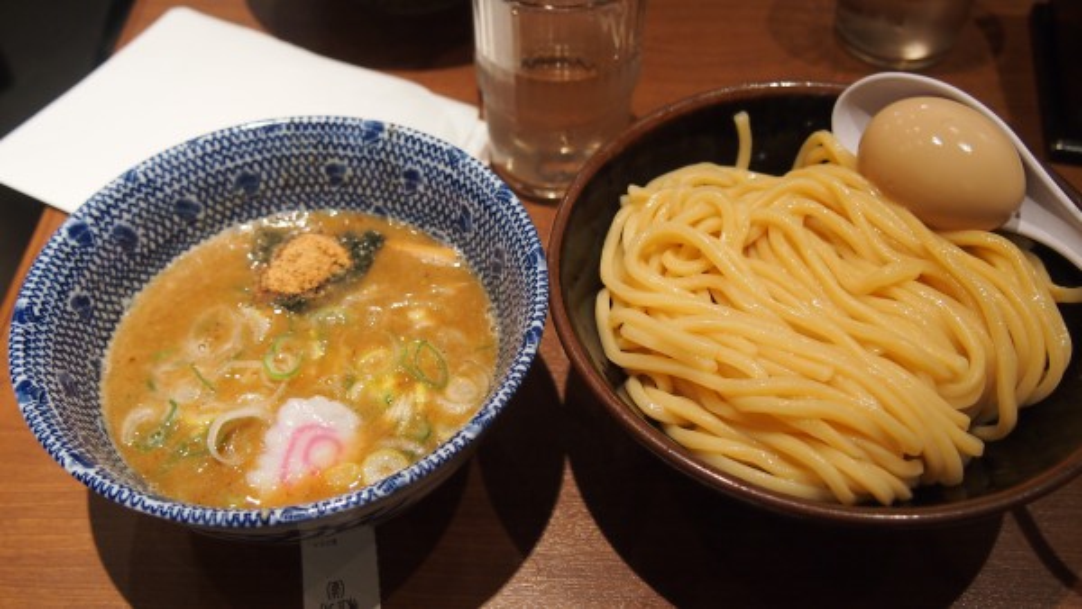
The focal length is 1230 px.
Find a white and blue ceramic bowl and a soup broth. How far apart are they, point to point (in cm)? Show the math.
White and blue ceramic bowl: at (233, 197), depth: about 45.0 cm
Soup broth: at (296, 359), depth: about 41.4 cm
Gap across the image: about 6.5 cm
Depth gap = 45.0 - 41.4 = 3.6 cm
Total distance = sqrt(gap across the image^2 + depth gap^2) = sqrt(6.5^2 + 3.6^2) = 7.4 cm
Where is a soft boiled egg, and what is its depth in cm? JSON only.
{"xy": [944, 163], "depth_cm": 40.0}
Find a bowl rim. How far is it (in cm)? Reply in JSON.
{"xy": [327, 505], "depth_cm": 33.2}
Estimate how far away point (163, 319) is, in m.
0.428
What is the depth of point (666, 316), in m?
0.402
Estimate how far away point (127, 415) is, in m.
0.398
